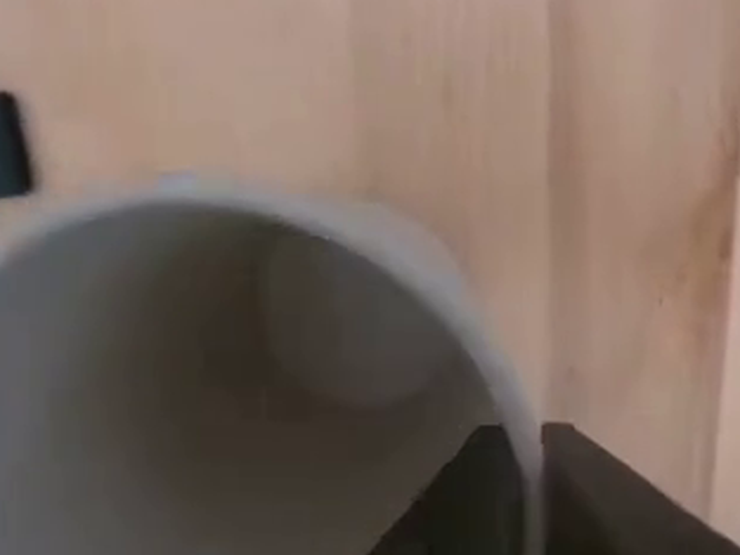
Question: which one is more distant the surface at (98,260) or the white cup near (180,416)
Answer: the white cup near (180,416)

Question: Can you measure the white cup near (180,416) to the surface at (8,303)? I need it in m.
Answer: 0.05 m

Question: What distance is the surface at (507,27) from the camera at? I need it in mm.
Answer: 180 mm

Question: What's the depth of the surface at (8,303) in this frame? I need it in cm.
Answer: 11 cm

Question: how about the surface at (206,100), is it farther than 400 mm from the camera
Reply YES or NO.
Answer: NO

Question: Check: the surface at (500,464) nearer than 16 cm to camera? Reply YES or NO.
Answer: YES

